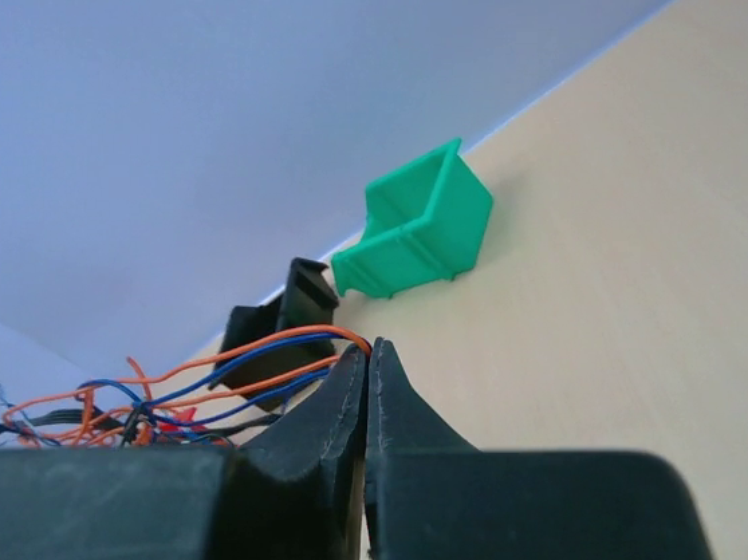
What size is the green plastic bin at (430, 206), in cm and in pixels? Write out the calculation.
True size ≈ 18.1 cm
Edge pixels: (333, 269), (488, 191)
Size in pixels = √((488 − 333)² + (269 − 191)²) = 174 px
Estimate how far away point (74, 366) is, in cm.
95.5
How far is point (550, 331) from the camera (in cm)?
39.2
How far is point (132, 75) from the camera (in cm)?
63.0
